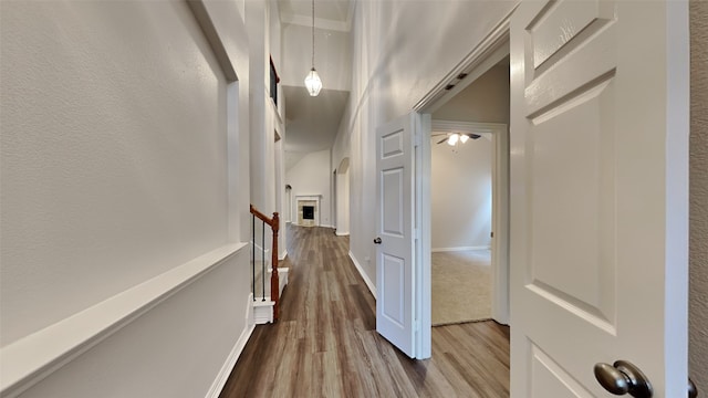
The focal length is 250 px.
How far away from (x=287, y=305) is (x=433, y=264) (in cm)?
304

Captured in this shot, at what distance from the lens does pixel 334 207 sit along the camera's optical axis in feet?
35.6

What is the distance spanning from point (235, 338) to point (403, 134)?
221 cm

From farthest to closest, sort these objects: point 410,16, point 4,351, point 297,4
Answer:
point 297,4 → point 410,16 → point 4,351

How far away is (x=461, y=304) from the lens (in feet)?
10.2

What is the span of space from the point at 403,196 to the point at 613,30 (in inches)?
63.3

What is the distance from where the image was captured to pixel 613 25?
576 mm

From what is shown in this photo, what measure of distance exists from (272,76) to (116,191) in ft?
14.5

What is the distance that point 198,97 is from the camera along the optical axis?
1.56m

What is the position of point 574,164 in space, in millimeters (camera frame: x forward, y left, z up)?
(685, -604, 95)

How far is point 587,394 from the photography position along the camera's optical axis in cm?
65

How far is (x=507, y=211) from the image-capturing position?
254 centimetres

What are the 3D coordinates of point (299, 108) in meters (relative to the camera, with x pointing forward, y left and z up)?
(7.07, 1.55, 2.55)

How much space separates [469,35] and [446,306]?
9.23 feet

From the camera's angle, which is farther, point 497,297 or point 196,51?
point 497,297

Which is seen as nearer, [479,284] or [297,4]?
[479,284]

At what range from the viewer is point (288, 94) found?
6.29 m

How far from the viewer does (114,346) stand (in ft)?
2.74

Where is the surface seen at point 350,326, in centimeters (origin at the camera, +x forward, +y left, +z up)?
(259, 4, -132)

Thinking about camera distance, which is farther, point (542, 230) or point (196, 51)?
point (196, 51)

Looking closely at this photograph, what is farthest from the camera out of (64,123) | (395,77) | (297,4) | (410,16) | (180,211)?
(297,4)

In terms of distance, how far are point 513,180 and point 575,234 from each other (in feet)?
1.05

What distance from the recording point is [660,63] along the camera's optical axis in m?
0.48
